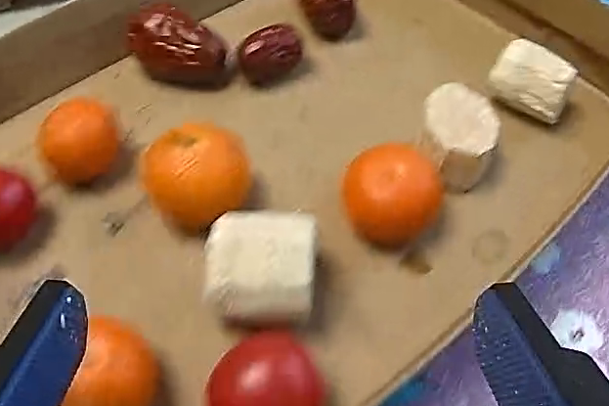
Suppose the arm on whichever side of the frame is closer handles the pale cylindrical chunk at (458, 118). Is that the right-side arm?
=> yes
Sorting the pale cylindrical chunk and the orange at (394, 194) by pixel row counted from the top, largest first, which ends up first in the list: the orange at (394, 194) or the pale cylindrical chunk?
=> the orange
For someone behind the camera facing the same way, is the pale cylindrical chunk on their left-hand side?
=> no
